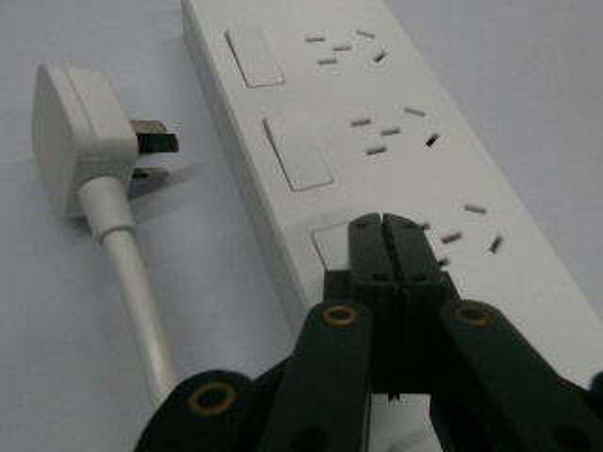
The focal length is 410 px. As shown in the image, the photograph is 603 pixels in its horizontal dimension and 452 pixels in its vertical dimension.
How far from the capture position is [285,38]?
15.9 cm

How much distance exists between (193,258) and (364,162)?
6.5 cm

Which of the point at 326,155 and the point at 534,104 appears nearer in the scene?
the point at 326,155

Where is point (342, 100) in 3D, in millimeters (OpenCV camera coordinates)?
(15, -45, 147)

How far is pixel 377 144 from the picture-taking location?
140 mm

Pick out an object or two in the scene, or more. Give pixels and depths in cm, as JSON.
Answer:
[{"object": "long white plastic power strip", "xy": [392, 170], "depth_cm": 13.6}]

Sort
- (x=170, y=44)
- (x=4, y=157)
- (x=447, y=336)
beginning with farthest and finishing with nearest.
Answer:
(x=170, y=44) → (x=4, y=157) → (x=447, y=336)

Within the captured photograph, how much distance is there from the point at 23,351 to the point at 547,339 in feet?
0.48

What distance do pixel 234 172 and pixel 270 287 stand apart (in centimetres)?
4.5

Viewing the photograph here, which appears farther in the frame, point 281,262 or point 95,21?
point 95,21

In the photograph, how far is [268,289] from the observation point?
13.6 cm

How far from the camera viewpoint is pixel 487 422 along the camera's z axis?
0.05m

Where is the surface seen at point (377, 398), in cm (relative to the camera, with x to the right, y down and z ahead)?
(1.6, 3.5, 8.2)

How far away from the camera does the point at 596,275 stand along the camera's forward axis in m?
0.16

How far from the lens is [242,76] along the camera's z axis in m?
0.15

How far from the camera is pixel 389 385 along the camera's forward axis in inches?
3.11

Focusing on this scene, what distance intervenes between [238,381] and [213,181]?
10.2 cm

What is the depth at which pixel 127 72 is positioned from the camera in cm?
17.2
